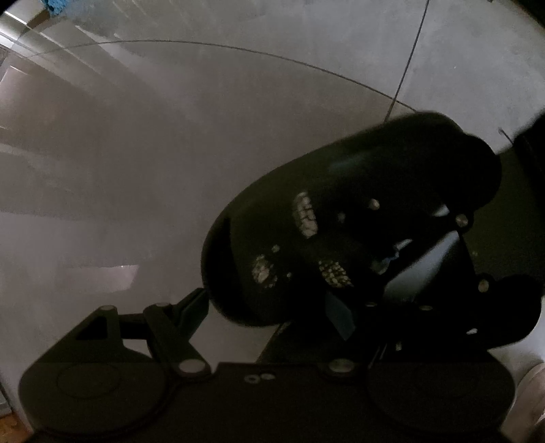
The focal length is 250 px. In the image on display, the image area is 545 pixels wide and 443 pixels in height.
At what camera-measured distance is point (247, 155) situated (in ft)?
0.943

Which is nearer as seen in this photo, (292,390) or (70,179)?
(292,390)

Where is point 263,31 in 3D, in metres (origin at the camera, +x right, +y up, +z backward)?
(-0.011, 0.301, -0.289)

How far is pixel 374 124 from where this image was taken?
25.6 centimetres

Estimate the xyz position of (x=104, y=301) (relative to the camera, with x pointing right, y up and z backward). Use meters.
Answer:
(-0.262, -0.106, -0.329)

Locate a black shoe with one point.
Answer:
(307, 232)

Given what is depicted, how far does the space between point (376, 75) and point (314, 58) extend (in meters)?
0.084

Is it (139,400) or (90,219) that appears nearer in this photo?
(139,400)

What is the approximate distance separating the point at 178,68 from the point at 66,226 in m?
0.337

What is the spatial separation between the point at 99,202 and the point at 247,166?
0.250 metres

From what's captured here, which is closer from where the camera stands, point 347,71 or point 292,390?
point 292,390

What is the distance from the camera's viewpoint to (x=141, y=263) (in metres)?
0.315

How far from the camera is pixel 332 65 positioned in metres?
0.268

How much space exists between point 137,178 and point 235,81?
0.630 feet

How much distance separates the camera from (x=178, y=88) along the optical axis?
0.313 metres

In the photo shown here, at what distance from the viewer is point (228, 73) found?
297 millimetres

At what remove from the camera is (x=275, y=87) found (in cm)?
28.3

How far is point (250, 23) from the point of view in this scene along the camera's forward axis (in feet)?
0.962
